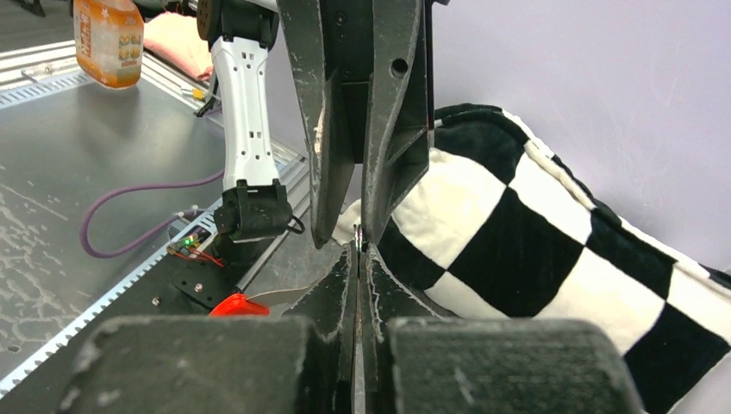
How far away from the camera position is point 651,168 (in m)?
0.613

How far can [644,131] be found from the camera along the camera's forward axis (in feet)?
1.927

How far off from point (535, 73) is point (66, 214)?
2.346 ft

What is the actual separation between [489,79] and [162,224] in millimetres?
562

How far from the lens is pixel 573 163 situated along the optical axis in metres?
0.645

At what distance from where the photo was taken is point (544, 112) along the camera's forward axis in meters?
0.617

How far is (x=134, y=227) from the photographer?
0.528 meters

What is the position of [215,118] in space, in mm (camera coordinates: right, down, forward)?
(-310, -187, 775)

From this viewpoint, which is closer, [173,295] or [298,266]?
[173,295]

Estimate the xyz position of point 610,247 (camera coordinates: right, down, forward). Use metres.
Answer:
(0.368, 0.058, 0.551)

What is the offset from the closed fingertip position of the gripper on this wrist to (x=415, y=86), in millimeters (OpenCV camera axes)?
(27, -76, 32)

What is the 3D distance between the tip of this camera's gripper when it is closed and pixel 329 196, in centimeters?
3.4

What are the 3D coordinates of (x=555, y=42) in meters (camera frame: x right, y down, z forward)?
(0.291, -0.251, 0.561)

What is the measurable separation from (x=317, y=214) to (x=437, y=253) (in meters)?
0.436

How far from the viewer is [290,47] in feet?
0.571

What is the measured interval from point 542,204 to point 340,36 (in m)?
0.466

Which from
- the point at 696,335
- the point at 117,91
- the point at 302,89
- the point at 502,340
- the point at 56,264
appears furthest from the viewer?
the point at 117,91

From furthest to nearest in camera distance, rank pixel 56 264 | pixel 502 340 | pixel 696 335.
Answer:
pixel 696 335 → pixel 56 264 → pixel 502 340

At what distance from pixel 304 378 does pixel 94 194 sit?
0.632 metres

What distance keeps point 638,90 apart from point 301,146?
60.5cm

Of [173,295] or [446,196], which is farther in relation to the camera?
[446,196]

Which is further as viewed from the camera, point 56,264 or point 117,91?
point 117,91

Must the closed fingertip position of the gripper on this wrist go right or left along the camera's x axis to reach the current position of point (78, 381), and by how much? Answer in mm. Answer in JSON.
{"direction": "left", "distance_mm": 22}

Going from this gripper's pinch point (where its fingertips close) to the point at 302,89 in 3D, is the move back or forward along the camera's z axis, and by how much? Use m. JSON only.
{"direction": "forward", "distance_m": 0.025}

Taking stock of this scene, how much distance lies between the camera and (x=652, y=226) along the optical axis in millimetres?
660

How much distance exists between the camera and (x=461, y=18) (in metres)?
0.582

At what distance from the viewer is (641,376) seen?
0.574 m
